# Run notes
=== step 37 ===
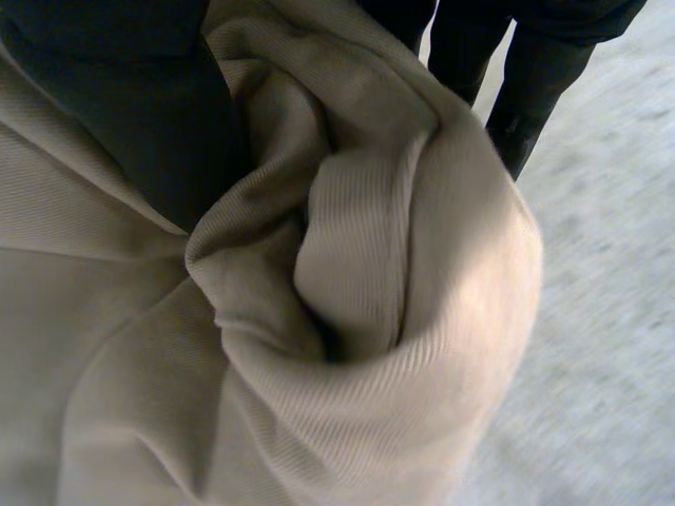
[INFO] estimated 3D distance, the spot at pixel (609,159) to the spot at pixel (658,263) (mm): 135
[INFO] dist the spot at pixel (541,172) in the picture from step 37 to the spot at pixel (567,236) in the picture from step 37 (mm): 88
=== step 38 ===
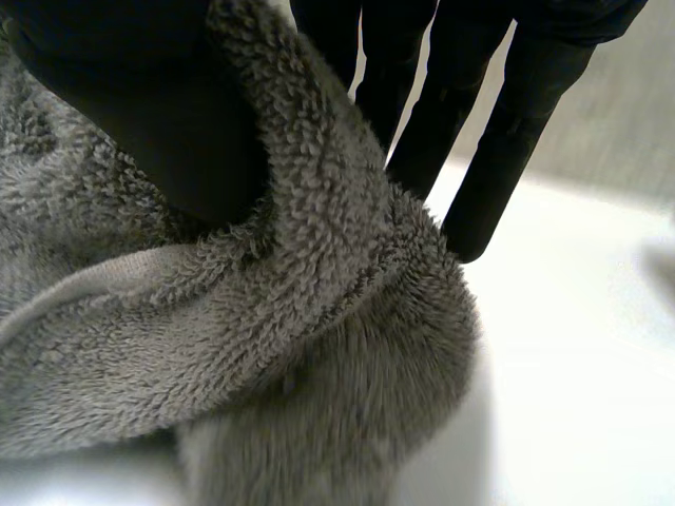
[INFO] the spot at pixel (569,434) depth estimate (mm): 185
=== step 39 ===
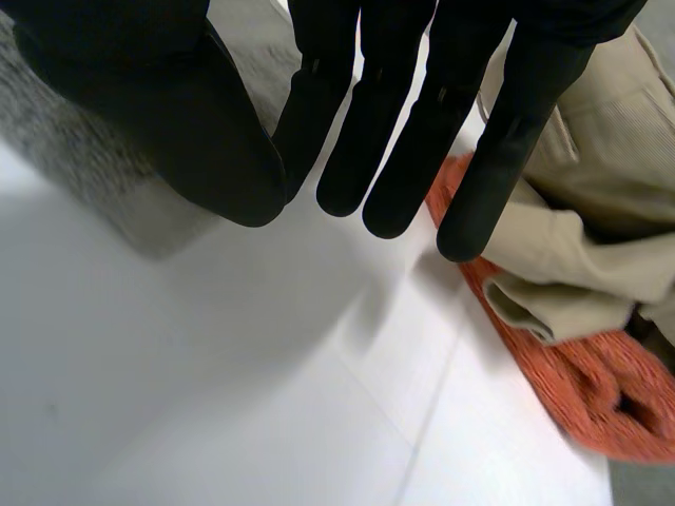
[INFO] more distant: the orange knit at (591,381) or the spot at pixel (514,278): orange knit at (591,381)
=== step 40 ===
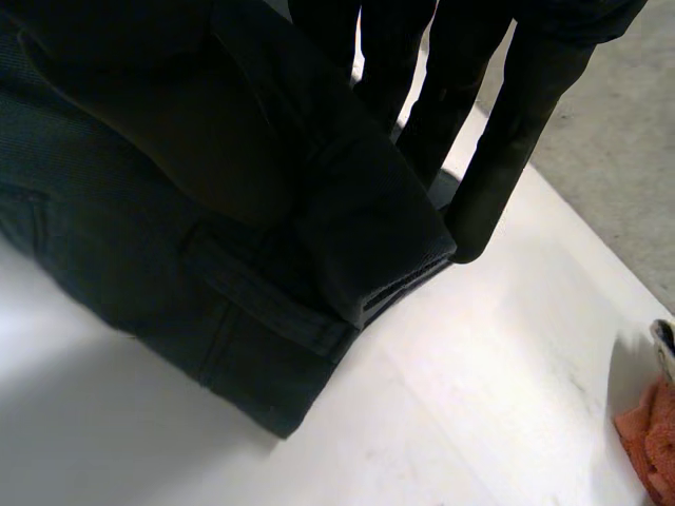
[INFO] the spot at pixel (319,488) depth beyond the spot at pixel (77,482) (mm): 41
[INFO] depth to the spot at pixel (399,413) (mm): 219
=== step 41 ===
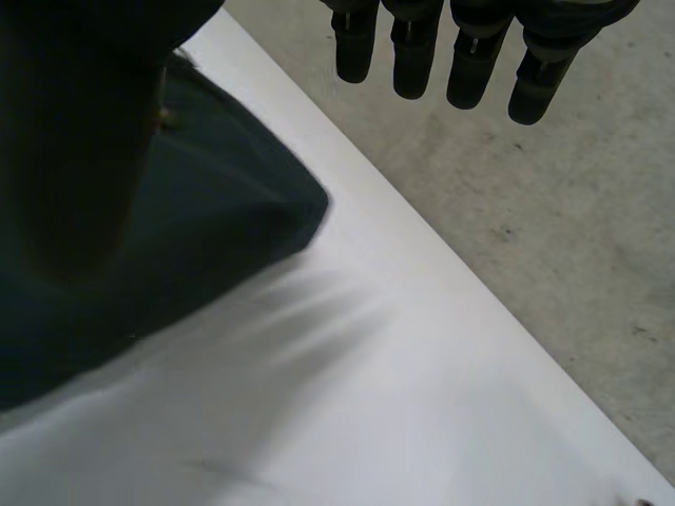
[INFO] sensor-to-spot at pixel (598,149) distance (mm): 521
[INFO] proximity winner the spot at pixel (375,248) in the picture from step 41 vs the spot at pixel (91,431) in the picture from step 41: spot at pixel (91,431) in the picture from step 41
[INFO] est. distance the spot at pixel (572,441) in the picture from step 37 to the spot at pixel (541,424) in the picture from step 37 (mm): 33
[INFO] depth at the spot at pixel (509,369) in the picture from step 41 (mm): 447
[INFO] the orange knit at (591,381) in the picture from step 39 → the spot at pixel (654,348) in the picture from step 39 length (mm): 34
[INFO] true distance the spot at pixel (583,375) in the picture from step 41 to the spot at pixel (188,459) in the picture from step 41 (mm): 565
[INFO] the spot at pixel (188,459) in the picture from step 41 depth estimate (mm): 175
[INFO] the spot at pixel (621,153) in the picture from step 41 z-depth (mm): 509
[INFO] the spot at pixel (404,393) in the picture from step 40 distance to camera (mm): 229
